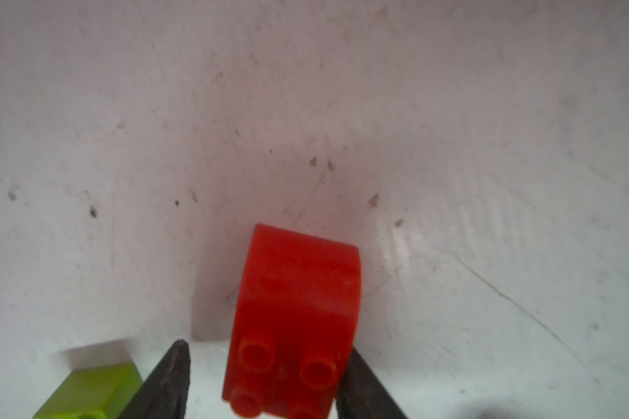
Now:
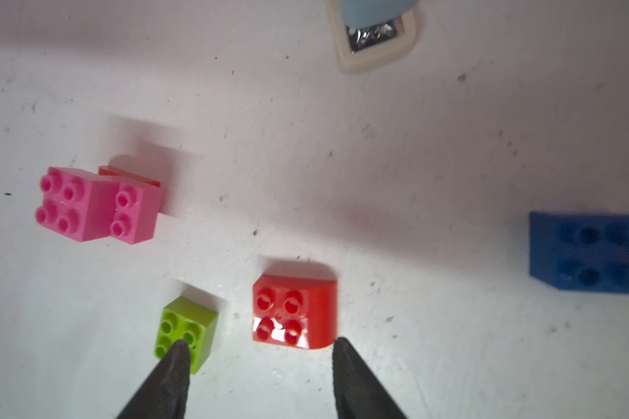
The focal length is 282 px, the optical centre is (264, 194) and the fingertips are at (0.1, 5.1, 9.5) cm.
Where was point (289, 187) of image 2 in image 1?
[86, 97]
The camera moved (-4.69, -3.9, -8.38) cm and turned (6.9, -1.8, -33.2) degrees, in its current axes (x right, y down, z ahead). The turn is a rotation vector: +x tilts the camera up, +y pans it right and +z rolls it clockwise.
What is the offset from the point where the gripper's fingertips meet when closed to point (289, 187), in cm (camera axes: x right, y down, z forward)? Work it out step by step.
Match in image 1: (86, 97)
Lens distortion: small
Without the rotation = (86, 97) rotated by (-6.9, 1.8, 33.2) degrees = (173, 60)
Parallax in y = 60 − 187 = -127 px
Pixels from centre = 60 − 194 = -134 px
Depth = (focal length × move down − pixels from centre × move ahead) / parallax = (282 × (-3.9) − (-134) × (-8.38)) / (-127) = (-1099.8 − 1122.92) / (-127) = -2222.72 / (-127) = 17.5 cm
Right of the camera = (x − centre x) × depth / focal length = (289 − 264) × 17.5 / 282 = 1.6 cm
Down from the camera = (y − centre y) × depth / focal length = (187 − 194) × 17.5 / 282 = -0.4 cm
From the fingertips = (right, down, depth) − fingertips = (1.6, -0.4, 17.5) − (0.1, 5.1, 9.5) = (1.5, -5.5, 8.0) cm
Between the fingers? no
